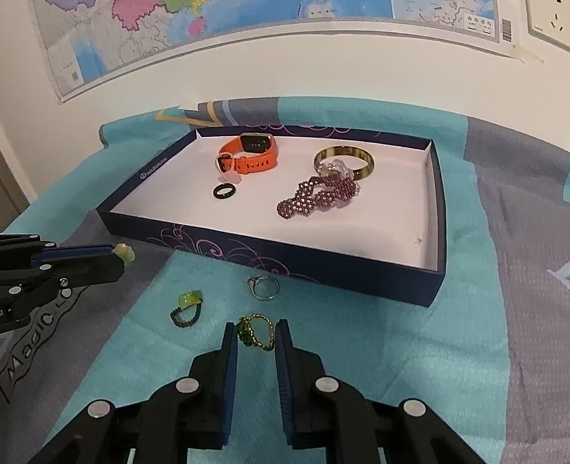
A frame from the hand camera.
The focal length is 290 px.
Input: Straight-line distance, the teal-and-grey tablecloth at pixel column 393, row 358 to the spot at pixel column 469, row 441? Roughly is fine.
Output: ~66 millimeters.
Input: Along the viewing direction, how far away is the spot at pixel column 418, row 82? Roughly is fine.
Output: ~298 millimeters.
Input: What's the length of the vector from the dark blue tray at pixel column 276, row 253 to the spot at pixel column 410, row 220? Roughly is fine.
Output: ~117 millimeters.
